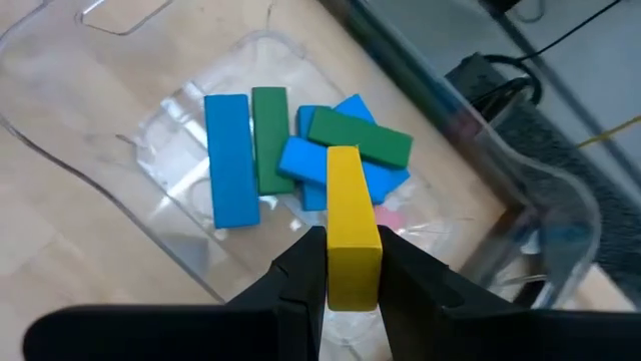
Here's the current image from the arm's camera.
Question: Which would survive longer if the image were gradually cropped from the right: the blue block at (232, 169) or the yellow block at (355, 249)?
Answer: the blue block

Question: If the gripper ignored the item closer to the image's bottom edge, which of the yellow block at (355, 249) or the blue block at (232, 169) would it pick?
Answer: the blue block

Question: Suppose the yellow block at (355, 249) and the blue block at (232, 169) trade spots. Would the yellow block at (355, 249) then be the one farther left in the image?
Answer: yes

Question: In OpenGL-style texture coordinates with v = 0 at the bottom of the image, which has the greater v, the blue block at (232, 169) or the yellow block at (355, 249)?
Answer: the blue block

